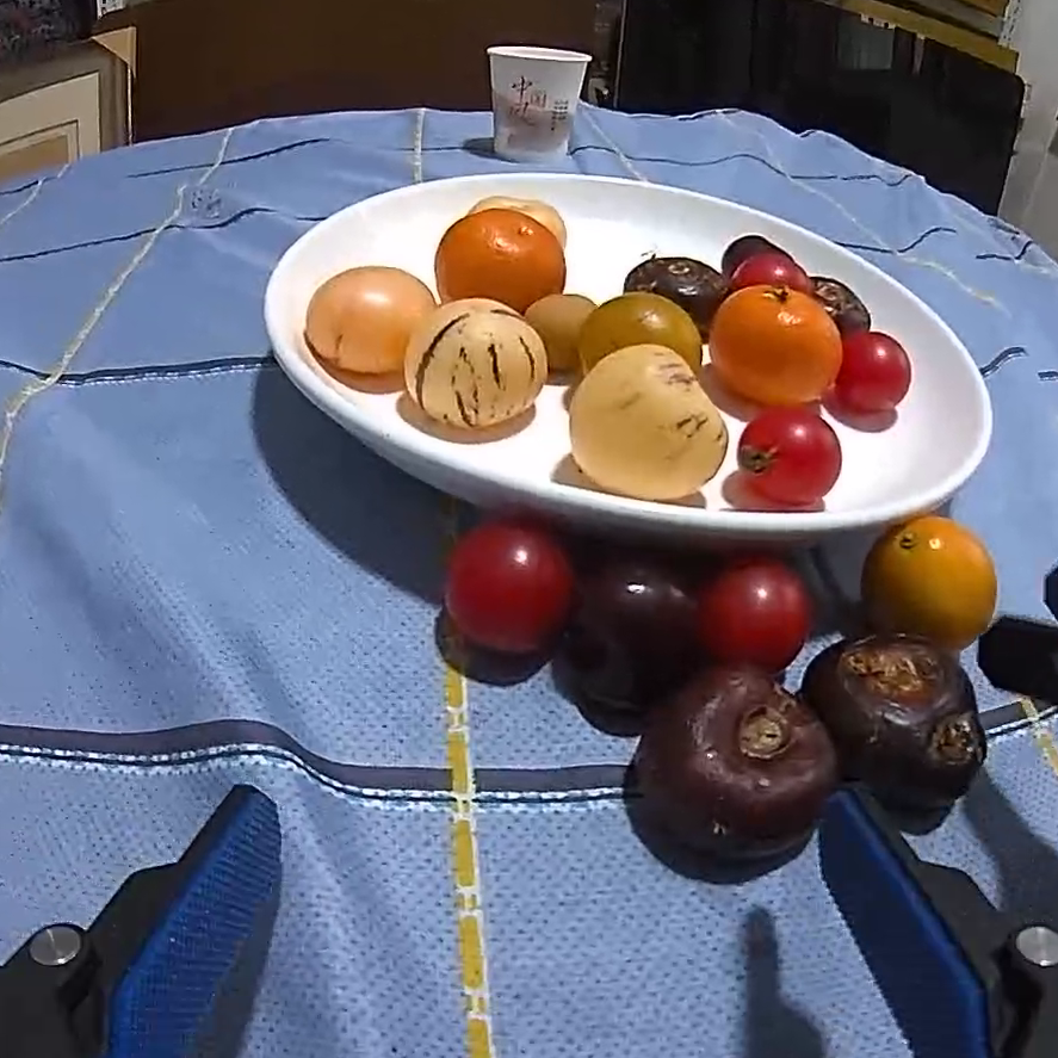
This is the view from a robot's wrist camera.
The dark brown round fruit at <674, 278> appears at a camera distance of 255 mm.
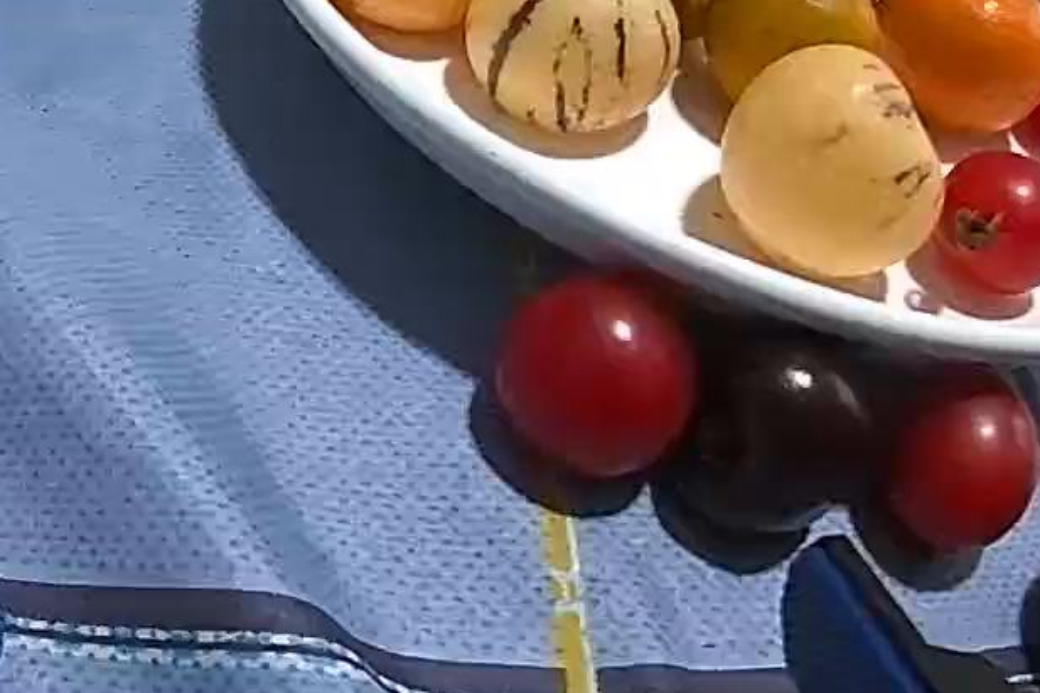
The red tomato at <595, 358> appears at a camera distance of 145 mm.
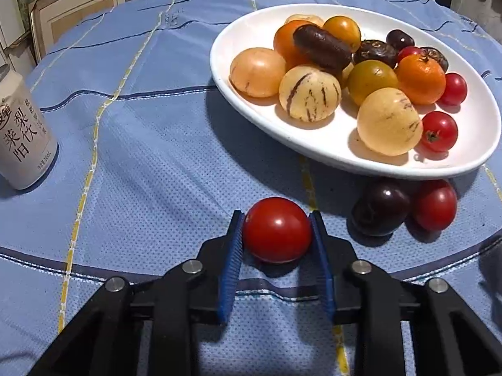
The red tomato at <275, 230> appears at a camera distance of 101 mm.
